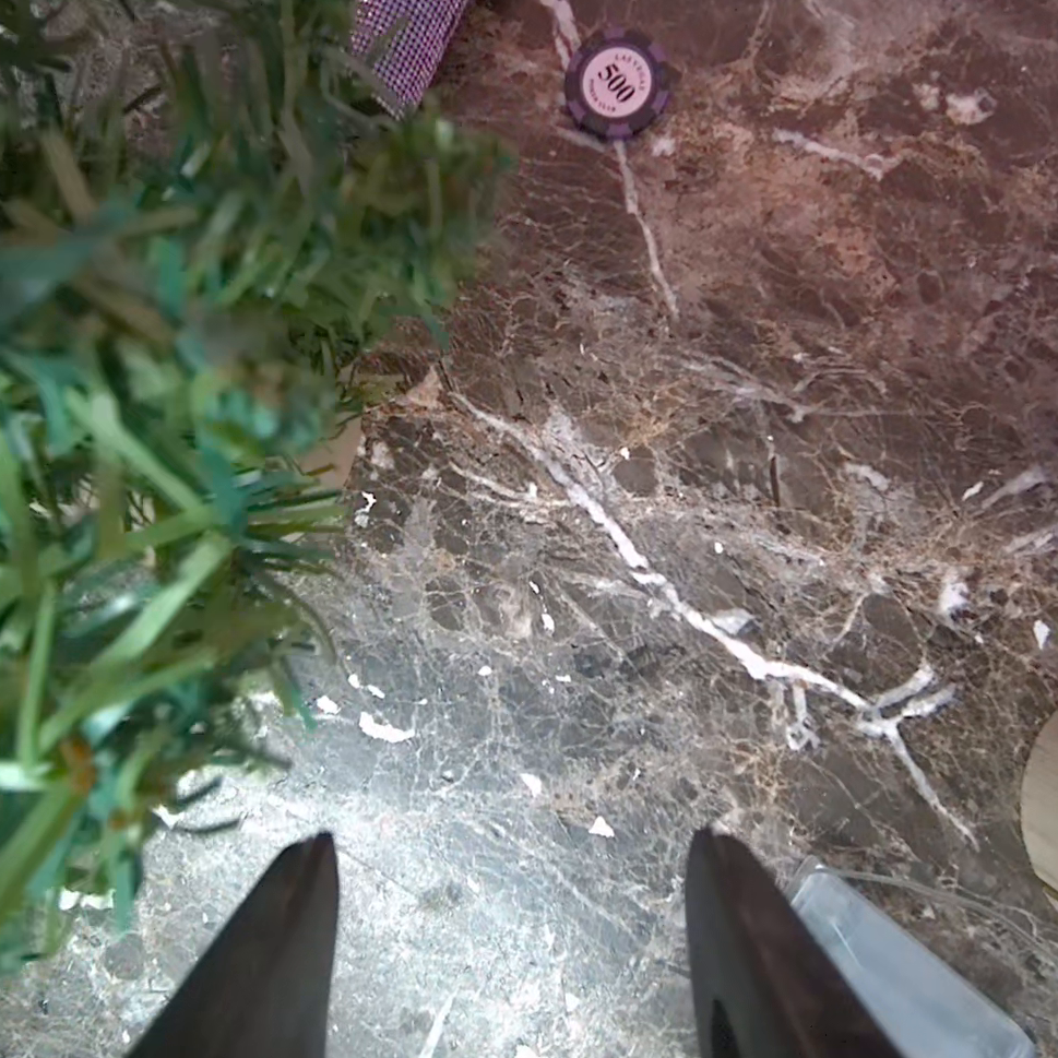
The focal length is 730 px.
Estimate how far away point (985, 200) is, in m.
0.27
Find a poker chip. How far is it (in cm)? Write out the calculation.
Pixel: (615, 87)
Endpoints: (581, 125), (653, 43)
Span in pixels = sqrt((653 - 581)^2 + (125 - 43)^2) = 109 px
Real span: about 4.0 cm
Depth = focal length * real span / span in pixels = 730 * 4.0 / 109 = 26.8 cm
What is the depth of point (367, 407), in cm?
28.4
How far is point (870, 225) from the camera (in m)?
0.27
